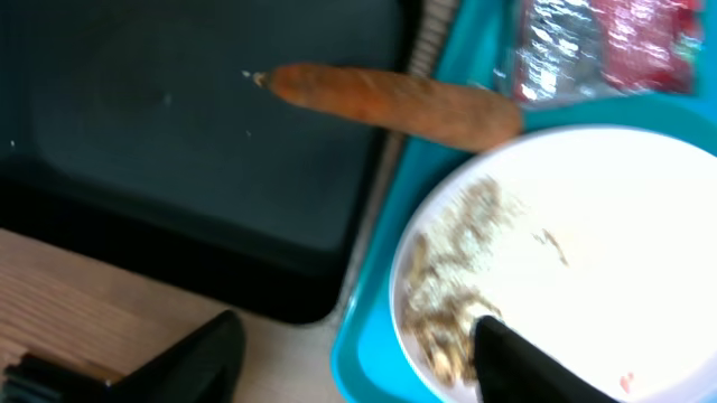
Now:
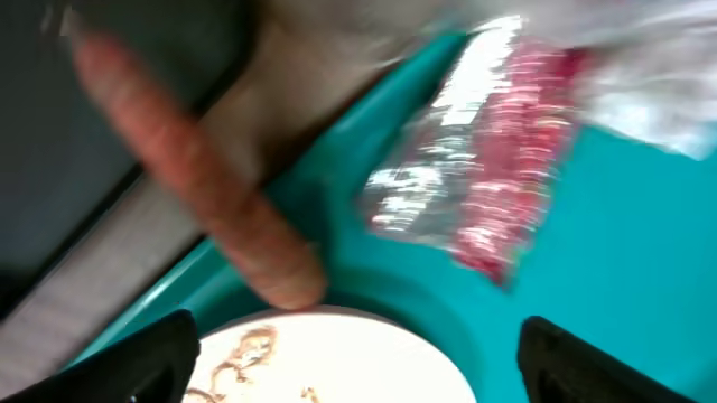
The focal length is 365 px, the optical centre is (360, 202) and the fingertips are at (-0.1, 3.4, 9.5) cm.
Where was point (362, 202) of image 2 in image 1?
[505, 85]
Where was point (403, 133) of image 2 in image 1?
[513, 9]
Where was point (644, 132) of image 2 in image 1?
out of view
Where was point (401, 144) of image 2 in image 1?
[515, 21]
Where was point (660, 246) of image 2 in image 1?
out of view
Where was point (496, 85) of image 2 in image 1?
out of view
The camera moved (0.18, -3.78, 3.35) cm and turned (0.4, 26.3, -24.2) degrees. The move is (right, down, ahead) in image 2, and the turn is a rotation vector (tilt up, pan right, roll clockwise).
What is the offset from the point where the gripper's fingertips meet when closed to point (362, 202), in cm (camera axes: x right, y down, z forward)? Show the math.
In image 1: (505, 85)
Lens distortion: small
Corrected for the turn = (505, 85) rotated by (-0.4, -26.3, 24.2) degrees = (366, 128)
Parallax in y = 128 − 202 = -74 px
Pixels from centre = 128 − 202 = -74 px
Depth = (focal length × move down − pixels from centre × move ahead) ÷ parallax = (365 × (-3.78) − (-74) × 3.35) ÷ (-74) = (-1379.7 − (-247.9)) ÷ (-74) = -1131.8 ÷ (-74) = 15.3 cm
Right of the camera = (x − centre x) × depth ÷ focal length = (362 − 360) × 15.3 ÷ 365 = 0.1 cm
Down from the camera = (y − centre y) × depth ÷ focal length = (202 − 202) × 15.3 ÷ 365 = 0.0 cm
Offset = (right, down, depth) − fingertips = (0.1, 0.0, 15.3) − (-0.1, 3.4, 9.5) = (0.2, -3.4, 5.8) cm
Between the fingers? no
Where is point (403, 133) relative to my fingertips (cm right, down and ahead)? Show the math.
In image 1: (513, 9)
Lens distortion: small
Corrected for the turn = (513, 9) rotated by (-0.4, -26.3, 24.2) degrees = (398, 72)
Parallax in y = 72 − 133 = -61 px
Pixels from centre = 72 − 202 = -130 px
Depth = (focal length × move down − pixels from centre × move ahead) ÷ parallax = (365 × (-3.78) − (-130) × 3.35) ÷ (-61) = (-1379.7 − (-435.5)) ÷ (-61) = -944.2 ÷ (-61) = 15.5 cm
Right of the camera = (x − centre x) × depth ÷ focal length = (403 − 360) × 15.5 ÷ 365 = 1.8 cm
Down from the camera = (y − centre y) × depth ÷ focal length = (133 − 202) × 15.5 ÷ 365 = -2.9 cm
Offset = (right, down, depth) − fingertips = (1.8, -2.9, 15.5) − (-0.1, 3.4, 9.5) = (1.9, -6.3, 6.0) cm
Between the fingers? no
